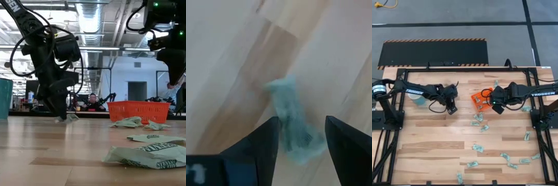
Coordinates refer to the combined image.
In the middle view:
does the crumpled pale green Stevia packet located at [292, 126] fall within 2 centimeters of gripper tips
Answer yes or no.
yes

